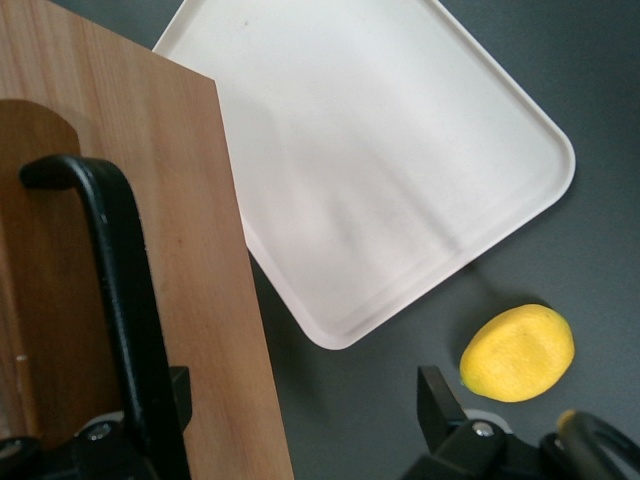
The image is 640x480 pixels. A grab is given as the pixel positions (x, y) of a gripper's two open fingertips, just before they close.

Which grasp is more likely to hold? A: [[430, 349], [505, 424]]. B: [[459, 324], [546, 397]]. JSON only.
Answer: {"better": "B", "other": "slips"}

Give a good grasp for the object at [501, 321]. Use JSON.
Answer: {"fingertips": [[470, 315], [567, 376]]}

